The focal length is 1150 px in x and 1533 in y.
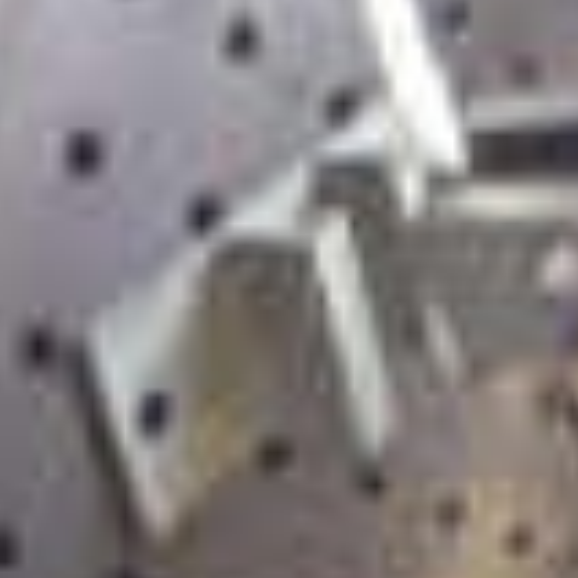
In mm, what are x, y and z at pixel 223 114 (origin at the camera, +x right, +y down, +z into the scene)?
(-11, -23, 198)

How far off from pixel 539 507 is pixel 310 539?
6.9 centimetres

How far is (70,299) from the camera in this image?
0.591ft

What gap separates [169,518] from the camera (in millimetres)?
189

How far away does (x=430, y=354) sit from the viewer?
19.4cm

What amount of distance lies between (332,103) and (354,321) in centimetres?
5.2

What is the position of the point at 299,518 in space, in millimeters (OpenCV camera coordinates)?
(2, 32, 213)

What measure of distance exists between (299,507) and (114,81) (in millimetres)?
70

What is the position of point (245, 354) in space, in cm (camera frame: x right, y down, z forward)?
(-0.8, 0.8, 19.8)

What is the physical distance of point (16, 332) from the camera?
0.573 ft

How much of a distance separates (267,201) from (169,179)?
0.019 metres

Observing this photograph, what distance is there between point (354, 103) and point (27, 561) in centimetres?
9.0

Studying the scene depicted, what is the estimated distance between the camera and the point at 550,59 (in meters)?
0.254

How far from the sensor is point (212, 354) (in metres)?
0.194

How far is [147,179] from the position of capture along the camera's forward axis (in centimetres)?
18.8

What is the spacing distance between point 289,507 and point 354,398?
0.037 meters

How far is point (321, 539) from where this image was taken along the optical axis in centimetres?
21.7

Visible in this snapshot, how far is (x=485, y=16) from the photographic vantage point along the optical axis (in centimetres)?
24.0
